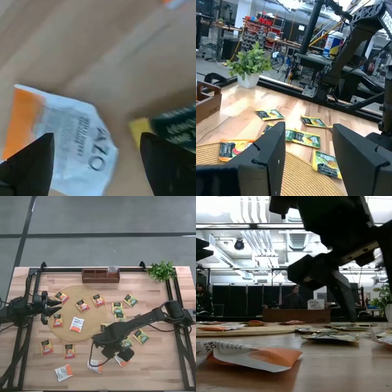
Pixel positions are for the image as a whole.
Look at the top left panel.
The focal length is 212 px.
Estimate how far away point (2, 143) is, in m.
0.16
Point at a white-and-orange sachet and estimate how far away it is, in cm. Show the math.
Position in the image: (63, 146)
Edges: (7, 130), (116, 160)
Apparent size = sqrt((116 - 7)**2 + (160 - 130)**2) = 113 px
Physical size ~ 8.1 cm
Depth = focal length * physical size / apparent size = 212 * 8.1 / 113 = 15.2 cm
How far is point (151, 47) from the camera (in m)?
0.12
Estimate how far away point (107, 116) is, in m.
0.14
